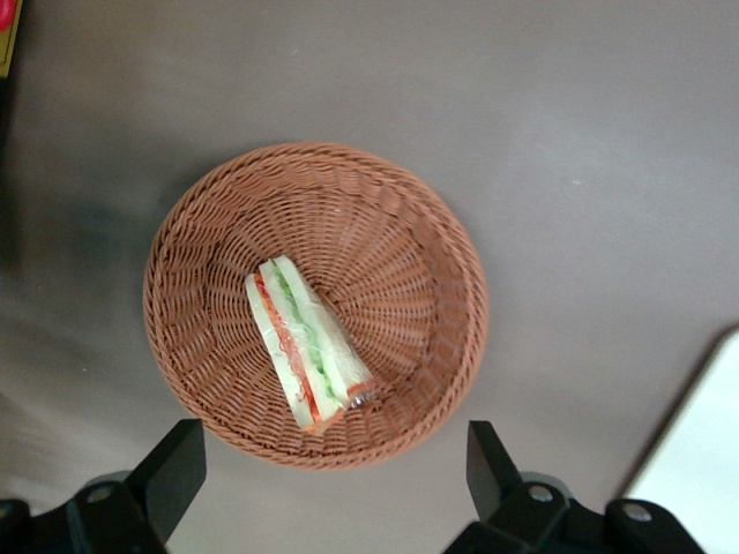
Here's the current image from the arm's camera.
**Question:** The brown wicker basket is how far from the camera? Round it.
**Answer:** 40 centimetres

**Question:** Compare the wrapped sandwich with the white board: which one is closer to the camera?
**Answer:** the wrapped sandwich

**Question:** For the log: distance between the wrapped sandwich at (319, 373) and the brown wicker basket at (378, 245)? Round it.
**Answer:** 13 centimetres

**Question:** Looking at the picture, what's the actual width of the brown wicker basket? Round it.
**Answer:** 29 centimetres

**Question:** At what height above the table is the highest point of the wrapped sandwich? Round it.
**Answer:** 13 centimetres

